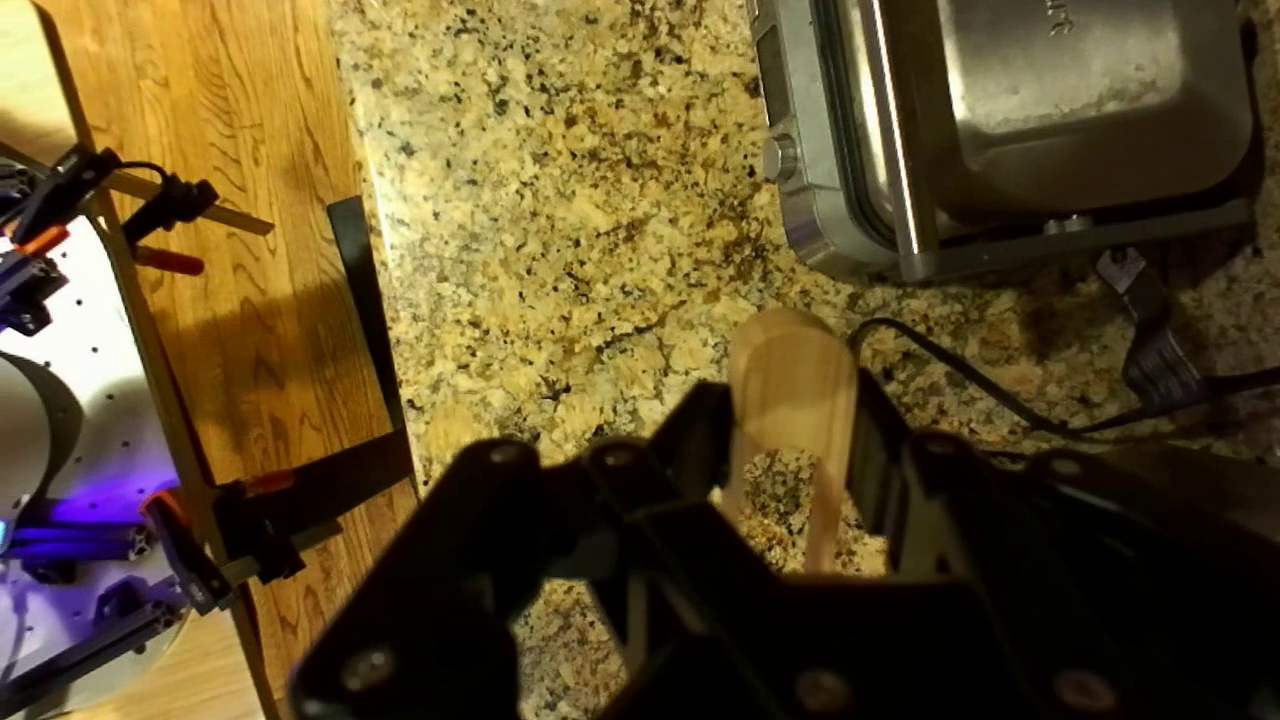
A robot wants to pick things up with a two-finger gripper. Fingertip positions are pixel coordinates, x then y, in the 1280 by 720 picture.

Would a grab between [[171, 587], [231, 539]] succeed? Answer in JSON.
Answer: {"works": true}

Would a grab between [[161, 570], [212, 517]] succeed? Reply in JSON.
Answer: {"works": true}

